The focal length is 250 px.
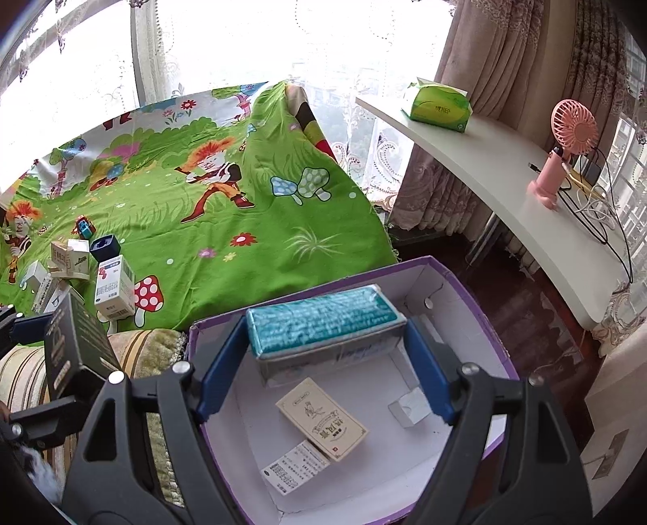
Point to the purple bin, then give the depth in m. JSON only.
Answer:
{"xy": [453, 304], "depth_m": 0.289}

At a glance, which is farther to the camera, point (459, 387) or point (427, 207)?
point (427, 207)

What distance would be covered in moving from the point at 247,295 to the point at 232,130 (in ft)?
1.390

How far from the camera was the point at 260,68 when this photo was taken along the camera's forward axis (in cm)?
54.2

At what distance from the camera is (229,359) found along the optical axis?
0.088 m

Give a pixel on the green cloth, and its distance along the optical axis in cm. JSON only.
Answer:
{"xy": [227, 226], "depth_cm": 32.7}

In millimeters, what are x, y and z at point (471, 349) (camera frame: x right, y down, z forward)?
(183, 125, 261)

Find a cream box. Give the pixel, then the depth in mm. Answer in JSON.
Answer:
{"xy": [322, 418], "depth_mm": 221}

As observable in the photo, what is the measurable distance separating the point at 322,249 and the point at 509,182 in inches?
12.38

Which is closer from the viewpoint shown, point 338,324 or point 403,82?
point 338,324

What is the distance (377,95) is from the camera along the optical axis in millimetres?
668

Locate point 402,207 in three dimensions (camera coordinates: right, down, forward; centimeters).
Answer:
(32.2, -18.6, 101.6)

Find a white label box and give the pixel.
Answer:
(295, 471)

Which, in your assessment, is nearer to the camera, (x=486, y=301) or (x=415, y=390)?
(x=415, y=390)

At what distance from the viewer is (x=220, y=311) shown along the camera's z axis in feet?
0.778

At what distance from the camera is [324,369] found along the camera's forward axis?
0.347 feet

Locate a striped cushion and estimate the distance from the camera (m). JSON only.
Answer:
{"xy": [138, 347], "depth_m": 0.166}

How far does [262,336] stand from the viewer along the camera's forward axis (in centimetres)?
9.4

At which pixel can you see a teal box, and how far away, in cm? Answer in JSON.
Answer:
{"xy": [320, 323], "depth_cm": 10.3}

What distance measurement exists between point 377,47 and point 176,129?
614mm

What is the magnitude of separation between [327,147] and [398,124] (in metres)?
0.172

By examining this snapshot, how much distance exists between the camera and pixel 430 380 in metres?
0.077

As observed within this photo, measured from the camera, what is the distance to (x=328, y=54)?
1.812 feet
